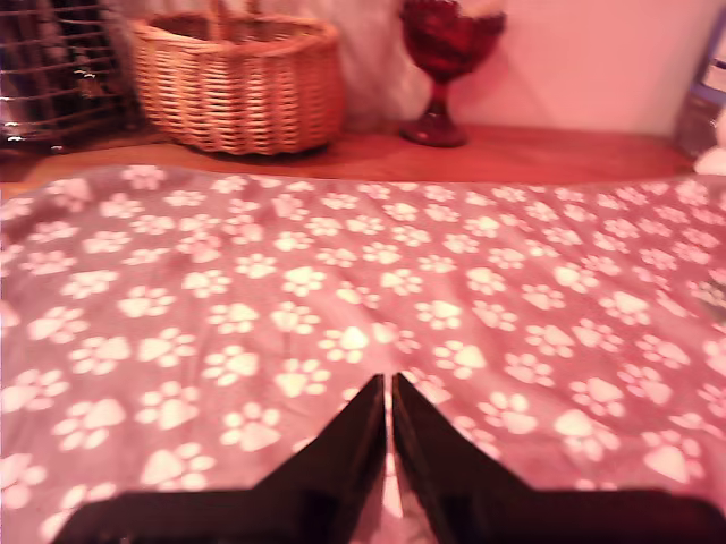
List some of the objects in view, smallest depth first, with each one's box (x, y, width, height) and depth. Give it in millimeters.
- paw print blanket: [0, 165, 726, 379], 311 mm
- wicker basket: [133, 0, 211, 154], 504 mm
- red glass goblet: [400, 0, 106, 147], 635 mm

